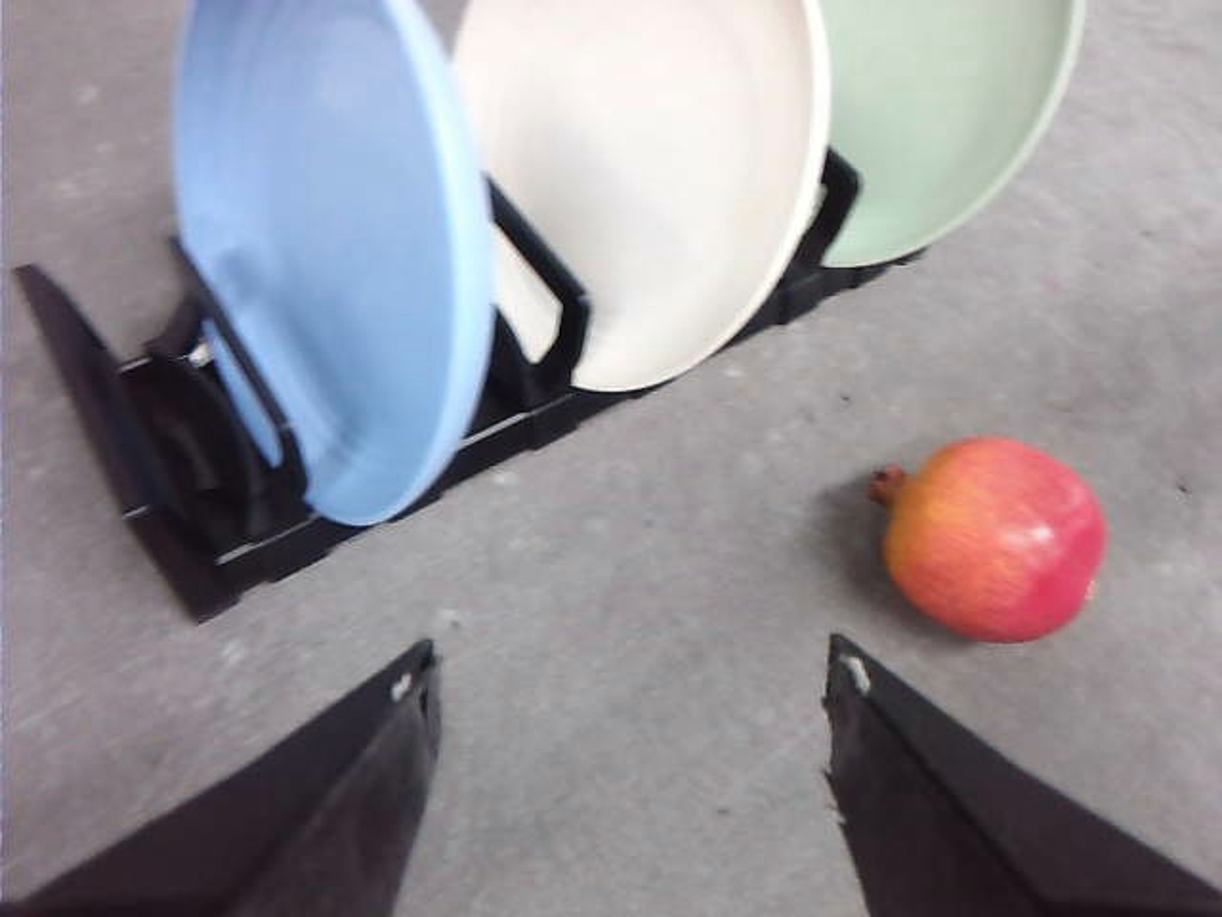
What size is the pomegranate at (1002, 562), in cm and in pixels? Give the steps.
Actual size ~ 7.8 cm
Edge pixels: (962, 442), (1027, 638)
Size in pixels = sqrt((1027 - 962)**2 + (638 - 442)**2) = 206 px
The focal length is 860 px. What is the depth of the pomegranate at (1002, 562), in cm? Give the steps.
Depth = focal length * actual size / size in pixels = 860 * 7.8 / 206 = 32.6 cm
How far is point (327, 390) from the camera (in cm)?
35.6
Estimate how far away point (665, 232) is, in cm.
37.1
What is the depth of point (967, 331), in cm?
47.0
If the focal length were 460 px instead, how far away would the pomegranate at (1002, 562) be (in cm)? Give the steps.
Depth = focal length * actual size / size in pixels = 460 * 7.8 / 206 = 17.4 cm
